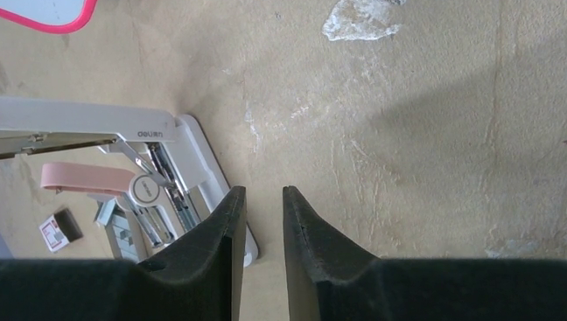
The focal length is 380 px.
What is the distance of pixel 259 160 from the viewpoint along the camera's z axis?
0.22 meters

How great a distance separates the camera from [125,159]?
30.4cm

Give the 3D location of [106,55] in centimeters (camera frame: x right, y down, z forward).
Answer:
(-12.9, -7.6, 26.7)

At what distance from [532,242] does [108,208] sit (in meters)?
0.31

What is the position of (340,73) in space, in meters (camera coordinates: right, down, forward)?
(0.025, -0.039, 0.169)

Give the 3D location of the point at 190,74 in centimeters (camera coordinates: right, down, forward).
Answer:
(-5.6, -5.1, 22.3)

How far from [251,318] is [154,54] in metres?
0.20

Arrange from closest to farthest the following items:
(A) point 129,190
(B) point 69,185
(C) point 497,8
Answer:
(C) point 497,8 → (B) point 69,185 → (A) point 129,190

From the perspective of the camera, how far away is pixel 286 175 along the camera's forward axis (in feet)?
0.69

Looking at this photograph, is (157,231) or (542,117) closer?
(542,117)

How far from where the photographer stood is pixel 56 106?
0.569 feet

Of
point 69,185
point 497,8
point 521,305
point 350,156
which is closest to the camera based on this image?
point 521,305

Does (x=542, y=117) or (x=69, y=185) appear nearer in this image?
(x=542, y=117)

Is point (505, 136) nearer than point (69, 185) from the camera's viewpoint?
Yes

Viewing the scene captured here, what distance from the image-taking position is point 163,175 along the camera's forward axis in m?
0.22

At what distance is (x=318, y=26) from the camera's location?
0.17 meters

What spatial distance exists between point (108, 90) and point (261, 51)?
15.3cm

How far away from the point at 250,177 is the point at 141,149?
6.5 cm

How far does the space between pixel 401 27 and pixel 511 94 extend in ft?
0.15

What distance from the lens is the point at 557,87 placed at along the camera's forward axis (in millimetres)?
127

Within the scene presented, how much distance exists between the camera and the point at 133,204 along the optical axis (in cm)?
28.0

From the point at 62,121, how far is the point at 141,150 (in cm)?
4.7

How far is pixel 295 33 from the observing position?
0.17 metres
